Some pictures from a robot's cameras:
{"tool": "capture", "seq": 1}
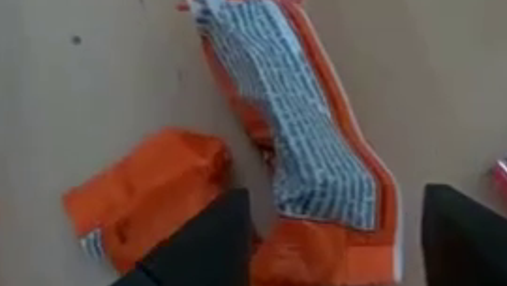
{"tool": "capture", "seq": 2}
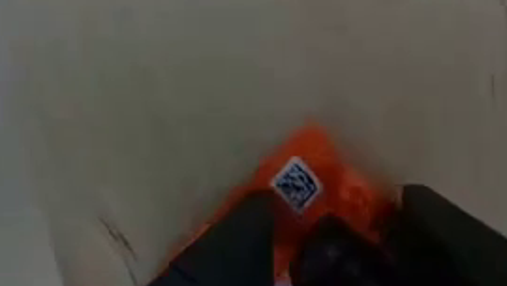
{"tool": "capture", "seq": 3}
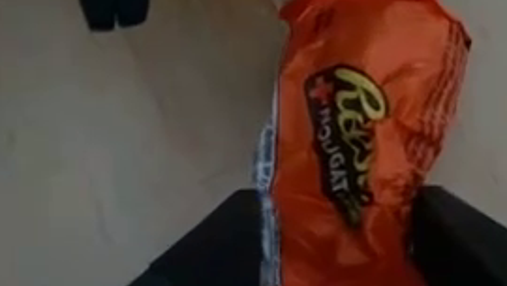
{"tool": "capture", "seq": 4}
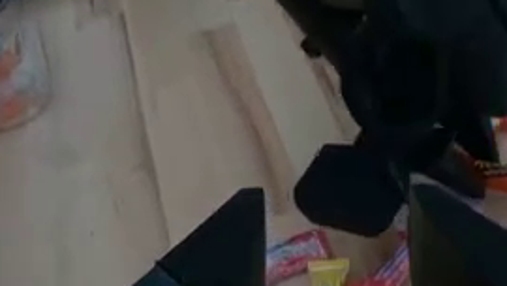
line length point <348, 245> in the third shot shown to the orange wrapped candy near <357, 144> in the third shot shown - 0.017m
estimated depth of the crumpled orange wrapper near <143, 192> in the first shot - 0.143m
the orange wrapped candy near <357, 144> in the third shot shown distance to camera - 0.105m
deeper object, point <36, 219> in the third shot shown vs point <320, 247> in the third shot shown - point <36, 219> in the third shot shown
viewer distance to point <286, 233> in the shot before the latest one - 0.105m
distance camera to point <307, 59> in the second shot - 0.105m
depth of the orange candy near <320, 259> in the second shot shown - 0.105m
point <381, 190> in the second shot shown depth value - 0.112m
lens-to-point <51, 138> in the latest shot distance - 0.479m
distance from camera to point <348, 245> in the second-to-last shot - 0.101m
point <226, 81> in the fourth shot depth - 0.486m
